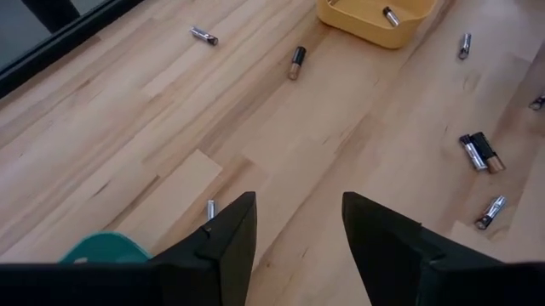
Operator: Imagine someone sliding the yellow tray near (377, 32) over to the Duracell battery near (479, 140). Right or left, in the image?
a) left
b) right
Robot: b)
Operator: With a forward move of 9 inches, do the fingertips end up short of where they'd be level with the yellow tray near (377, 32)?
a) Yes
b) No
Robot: a)
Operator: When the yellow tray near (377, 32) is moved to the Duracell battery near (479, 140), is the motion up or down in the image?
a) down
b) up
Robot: a)
